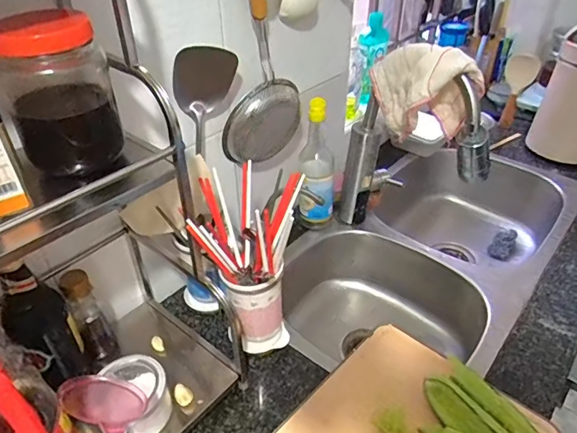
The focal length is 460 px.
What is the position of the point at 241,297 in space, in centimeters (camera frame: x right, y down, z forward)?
(-6.3, 10.9, 61.6)

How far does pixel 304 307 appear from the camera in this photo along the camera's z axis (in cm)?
97.9

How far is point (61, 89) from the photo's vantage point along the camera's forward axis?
41.5cm

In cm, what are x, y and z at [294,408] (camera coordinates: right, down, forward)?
(0.9, 26.2, 62.6)

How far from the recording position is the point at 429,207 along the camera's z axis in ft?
4.05

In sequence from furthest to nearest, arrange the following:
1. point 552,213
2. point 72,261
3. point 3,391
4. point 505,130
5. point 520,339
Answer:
point 505,130 > point 552,213 > point 520,339 > point 72,261 > point 3,391

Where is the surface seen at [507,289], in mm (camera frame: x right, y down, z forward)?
(395, 132, 822)

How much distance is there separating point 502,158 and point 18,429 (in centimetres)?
115.6

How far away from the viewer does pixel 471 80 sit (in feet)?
2.18

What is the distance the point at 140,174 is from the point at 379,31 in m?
0.80

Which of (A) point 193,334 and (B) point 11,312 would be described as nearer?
(B) point 11,312

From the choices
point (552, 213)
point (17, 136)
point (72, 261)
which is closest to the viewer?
point (17, 136)

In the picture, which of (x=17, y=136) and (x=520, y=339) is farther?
(x=520, y=339)

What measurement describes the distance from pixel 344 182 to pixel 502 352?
1.353ft

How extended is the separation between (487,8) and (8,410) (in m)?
1.42

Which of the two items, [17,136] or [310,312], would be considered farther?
[310,312]

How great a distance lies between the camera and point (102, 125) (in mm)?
451

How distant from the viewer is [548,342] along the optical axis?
718 millimetres

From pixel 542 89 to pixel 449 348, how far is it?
2.982 feet

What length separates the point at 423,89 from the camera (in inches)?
26.17

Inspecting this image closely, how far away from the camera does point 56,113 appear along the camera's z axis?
42.1 cm

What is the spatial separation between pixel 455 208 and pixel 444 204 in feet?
0.10

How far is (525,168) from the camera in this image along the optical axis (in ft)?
3.74
